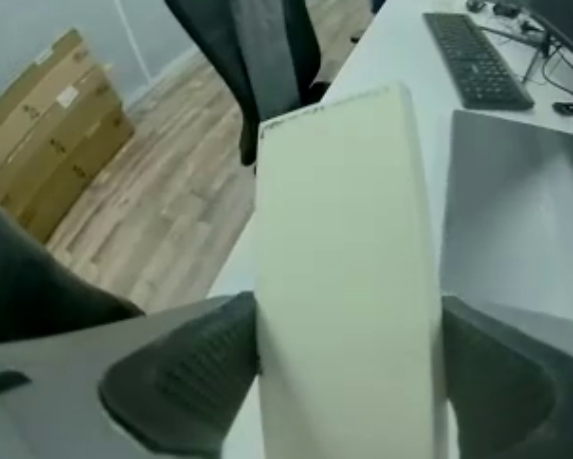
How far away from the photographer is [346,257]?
0.301ft

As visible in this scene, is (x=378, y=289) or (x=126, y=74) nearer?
(x=378, y=289)

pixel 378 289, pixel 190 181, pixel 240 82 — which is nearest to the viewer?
pixel 378 289

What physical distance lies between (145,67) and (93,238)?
1.316 m

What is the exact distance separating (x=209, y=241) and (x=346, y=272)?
3.939 feet

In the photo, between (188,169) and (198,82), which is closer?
(188,169)

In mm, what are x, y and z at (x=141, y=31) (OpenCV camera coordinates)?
(-1113, -1329, 1672)

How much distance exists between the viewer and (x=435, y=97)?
0.411 meters

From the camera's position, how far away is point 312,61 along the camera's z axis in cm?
84.6

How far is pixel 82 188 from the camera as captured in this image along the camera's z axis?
1.472m

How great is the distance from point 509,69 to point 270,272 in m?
0.622

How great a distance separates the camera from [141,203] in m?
1.398

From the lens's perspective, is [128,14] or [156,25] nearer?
[128,14]

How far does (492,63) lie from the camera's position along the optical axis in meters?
0.414

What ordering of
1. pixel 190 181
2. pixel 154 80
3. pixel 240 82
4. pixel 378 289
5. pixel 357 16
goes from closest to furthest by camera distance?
pixel 378 289, pixel 240 82, pixel 190 181, pixel 154 80, pixel 357 16

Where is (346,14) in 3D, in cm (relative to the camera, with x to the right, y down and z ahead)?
(54.0, -216.2, 230.5)

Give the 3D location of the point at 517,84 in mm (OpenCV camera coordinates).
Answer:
(426, -253, 373)

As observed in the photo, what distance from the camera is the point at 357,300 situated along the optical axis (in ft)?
0.291

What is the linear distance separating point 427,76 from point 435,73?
2.4 cm

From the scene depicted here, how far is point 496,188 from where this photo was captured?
0.958 ft

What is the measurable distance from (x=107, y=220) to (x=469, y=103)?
1.572 metres

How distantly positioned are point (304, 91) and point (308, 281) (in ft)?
3.084

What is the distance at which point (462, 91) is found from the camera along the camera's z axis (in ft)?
1.295
